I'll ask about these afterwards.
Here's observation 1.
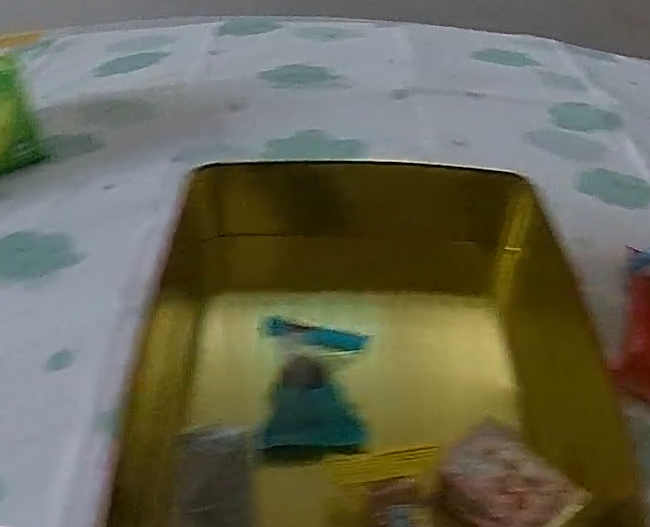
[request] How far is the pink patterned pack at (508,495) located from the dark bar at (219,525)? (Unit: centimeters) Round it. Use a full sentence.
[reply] As the crow flies, the pink patterned pack at (508,495) to the dark bar at (219,525) is 10 cm.
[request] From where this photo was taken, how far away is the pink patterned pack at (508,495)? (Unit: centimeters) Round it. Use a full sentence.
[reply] The pink patterned pack at (508,495) appears at a camera distance of 20 cm.
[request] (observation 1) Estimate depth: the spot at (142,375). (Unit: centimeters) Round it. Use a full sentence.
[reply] Seen from the camera, the spot at (142,375) lies at a depth of 22 cm.
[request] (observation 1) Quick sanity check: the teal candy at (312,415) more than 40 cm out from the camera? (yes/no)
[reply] No.
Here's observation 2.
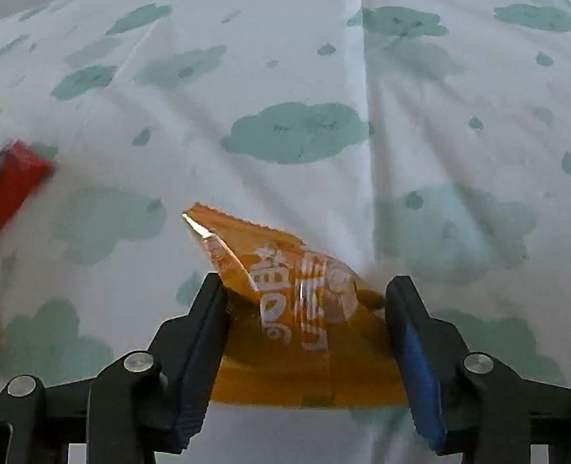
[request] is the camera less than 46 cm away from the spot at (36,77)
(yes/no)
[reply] Yes.
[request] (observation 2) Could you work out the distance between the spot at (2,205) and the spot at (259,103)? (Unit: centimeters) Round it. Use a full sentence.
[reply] A string stretched from the spot at (2,205) to the spot at (259,103) would measure 16 cm.
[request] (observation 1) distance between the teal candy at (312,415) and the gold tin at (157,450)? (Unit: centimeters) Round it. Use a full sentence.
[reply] The estimated distance from the gold tin at (157,450) to the teal candy at (312,415) is 6 cm.
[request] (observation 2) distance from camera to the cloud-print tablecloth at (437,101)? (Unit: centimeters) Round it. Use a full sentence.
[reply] From where the picture was taken, the cloud-print tablecloth at (437,101) is about 18 cm away.
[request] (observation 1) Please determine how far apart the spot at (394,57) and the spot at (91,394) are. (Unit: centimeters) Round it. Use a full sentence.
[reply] A string stretched from the spot at (394,57) to the spot at (91,394) would measure 41 cm.
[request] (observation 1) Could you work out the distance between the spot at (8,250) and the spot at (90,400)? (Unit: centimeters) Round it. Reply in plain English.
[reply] Straight-line distance, the spot at (8,250) to the spot at (90,400): 13 cm.
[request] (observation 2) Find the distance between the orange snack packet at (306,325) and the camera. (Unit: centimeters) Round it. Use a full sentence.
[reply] By my estimate, the orange snack packet at (306,325) is 10 cm from the camera.
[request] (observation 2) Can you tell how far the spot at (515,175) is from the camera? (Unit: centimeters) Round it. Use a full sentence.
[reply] The camera is separated from the spot at (515,175) by 15 cm.
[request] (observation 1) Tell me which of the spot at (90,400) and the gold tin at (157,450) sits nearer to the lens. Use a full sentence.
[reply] Comparing the spot at (90,400) and the gold tin at (157,450), the smaller distance from the camera belongs to the gold tin at (157,450).
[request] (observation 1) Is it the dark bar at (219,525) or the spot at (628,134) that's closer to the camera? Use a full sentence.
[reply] Of the spot at (628,134) and the dark bar at (219,525), the one nearer the lens is the dark bar at (219,525).
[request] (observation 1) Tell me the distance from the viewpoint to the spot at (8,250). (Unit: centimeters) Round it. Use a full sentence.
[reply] Measured from the camera, the spot at (8,250) is 34 cm away.
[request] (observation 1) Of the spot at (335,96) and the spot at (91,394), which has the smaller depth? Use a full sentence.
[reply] Comparing how far the spot at (335,96) and the spot at (91,394) are from the camera, the nearer is the spot at (91,394).
